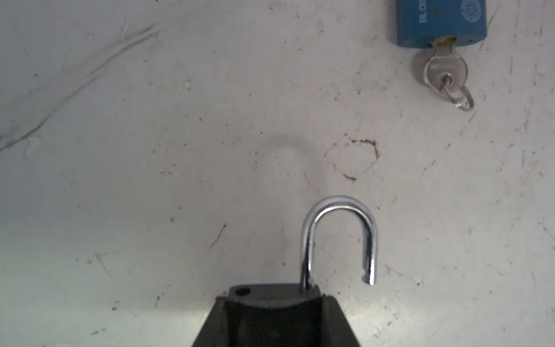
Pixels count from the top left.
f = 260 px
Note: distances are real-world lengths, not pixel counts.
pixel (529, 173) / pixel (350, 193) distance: 8.6 cm
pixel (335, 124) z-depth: 12.4 cm
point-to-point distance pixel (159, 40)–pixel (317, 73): 7.5 cm
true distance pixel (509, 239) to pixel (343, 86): 10.5 cm
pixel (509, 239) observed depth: 12.8 cm
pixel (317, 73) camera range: 12.3 cm
